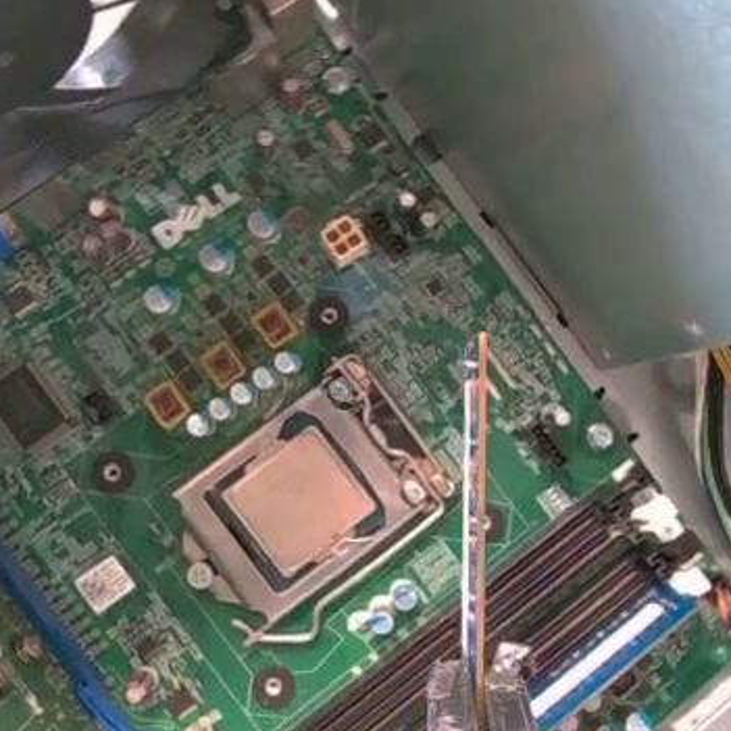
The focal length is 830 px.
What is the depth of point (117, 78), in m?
0.181
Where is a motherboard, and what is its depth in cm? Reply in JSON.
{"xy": [117, 488], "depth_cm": 23.0}
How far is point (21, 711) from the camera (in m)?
0.184
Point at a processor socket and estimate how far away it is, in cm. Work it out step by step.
Pixel: (334, 480)
Endpoints: (218, 574), (407, 423)
Size in the image = sqrt((407 - 218)**2 + (574 - 423)**2) = 242 px
Actual size ~ 6.7 cm
Depth = focal length * actual size / size in the image = 830 * 6.7 / 242 = 23.0 cm
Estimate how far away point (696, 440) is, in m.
0.245
